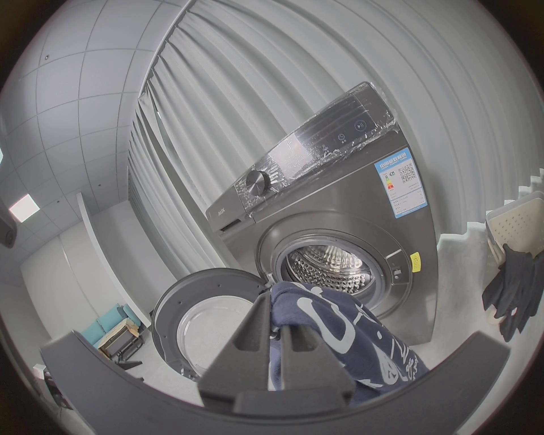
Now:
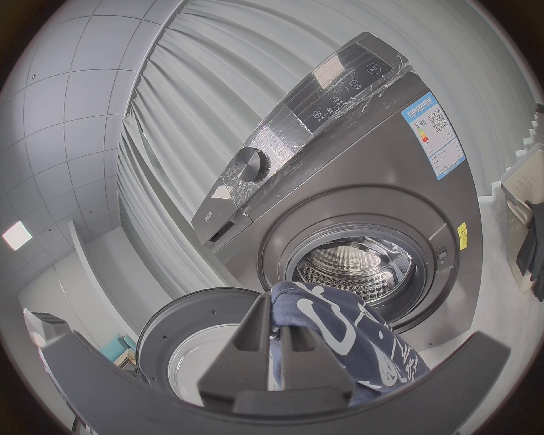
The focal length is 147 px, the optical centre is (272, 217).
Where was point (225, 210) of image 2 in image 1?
[235, 210]
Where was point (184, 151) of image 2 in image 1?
[198, 138]
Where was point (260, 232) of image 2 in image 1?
[260, 230]
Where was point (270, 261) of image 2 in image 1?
[266, 252]
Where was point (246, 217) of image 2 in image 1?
[251, 219]
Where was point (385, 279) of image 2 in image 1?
[363, 280]
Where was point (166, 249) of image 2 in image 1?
[172, 226]
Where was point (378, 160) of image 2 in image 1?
[350, 197]
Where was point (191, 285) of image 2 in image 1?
[192, 261]
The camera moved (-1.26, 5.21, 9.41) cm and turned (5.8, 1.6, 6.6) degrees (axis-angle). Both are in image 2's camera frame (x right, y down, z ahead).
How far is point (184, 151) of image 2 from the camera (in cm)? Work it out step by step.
Same point in image 1: (198, 138)
Lens distortion: too large to triangulate
Depth ≈ 102.6 cm
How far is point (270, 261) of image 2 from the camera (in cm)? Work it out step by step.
Same point in image 1: (266, 252)
Lens distortion: small
Without the rotation = (266, 252) rotated by (-5.8, -1.6, -6.6) degrees = (267, 269)
Disparity in y = 269 - 261 = 8 px, too small to triangulate
Depth ≈ 35.1 cm
